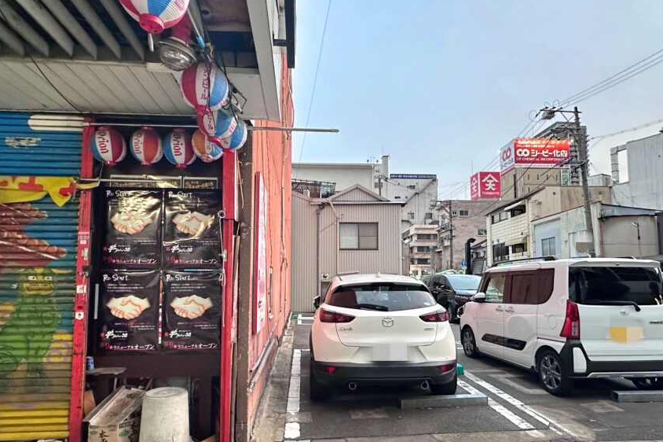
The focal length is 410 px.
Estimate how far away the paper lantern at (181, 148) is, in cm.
375.6
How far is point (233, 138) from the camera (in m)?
3.600
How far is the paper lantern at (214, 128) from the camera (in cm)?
314.6
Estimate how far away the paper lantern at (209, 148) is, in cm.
368.0
